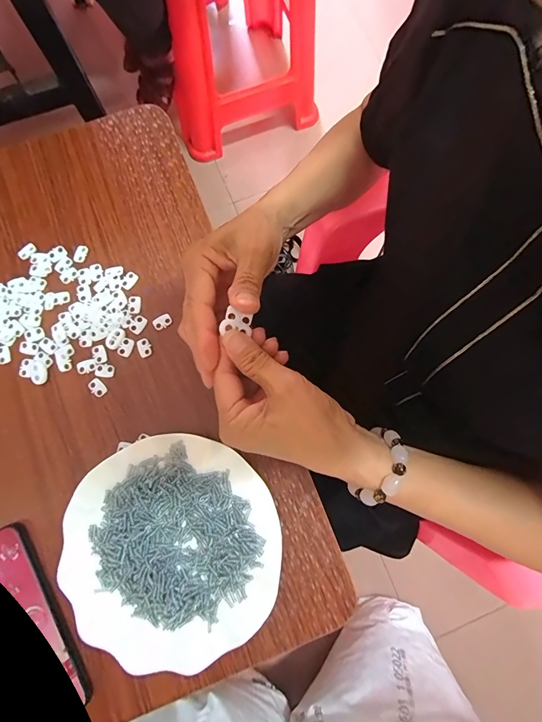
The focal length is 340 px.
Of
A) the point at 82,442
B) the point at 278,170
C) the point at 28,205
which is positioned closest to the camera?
the point at 82,442

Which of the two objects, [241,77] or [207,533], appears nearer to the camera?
[207,533]

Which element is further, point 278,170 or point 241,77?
point 241,77

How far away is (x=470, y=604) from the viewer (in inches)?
32.41

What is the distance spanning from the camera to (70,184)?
0.375 m

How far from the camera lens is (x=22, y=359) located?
0.340m

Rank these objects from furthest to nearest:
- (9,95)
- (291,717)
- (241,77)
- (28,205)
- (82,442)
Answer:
1. (241,77)
2. (291,717)
3. (9,95)
4. (28,205)
5. (82,442)

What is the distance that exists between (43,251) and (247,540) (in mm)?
358

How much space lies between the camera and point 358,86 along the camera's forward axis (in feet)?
5.431

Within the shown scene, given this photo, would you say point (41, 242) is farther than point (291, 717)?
No

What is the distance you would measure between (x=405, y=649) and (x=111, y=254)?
2.744ft

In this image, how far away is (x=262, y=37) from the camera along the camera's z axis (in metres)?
1.053

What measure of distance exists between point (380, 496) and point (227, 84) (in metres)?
1.465

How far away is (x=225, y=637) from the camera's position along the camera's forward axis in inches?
11.12

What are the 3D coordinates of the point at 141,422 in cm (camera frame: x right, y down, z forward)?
(-12.8, 6.0, 33.3)

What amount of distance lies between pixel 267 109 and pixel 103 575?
41.94 inches

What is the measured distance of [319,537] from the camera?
31.7cm

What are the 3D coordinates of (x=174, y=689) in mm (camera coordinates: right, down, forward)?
(-83, 284, 292)

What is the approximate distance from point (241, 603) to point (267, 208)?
335 millimetres

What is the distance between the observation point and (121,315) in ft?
1.142

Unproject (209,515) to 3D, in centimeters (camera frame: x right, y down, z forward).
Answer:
(-5.6, 14.1, 30.8)

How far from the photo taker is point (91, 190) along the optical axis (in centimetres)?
37.5

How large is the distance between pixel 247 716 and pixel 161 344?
2.157ft
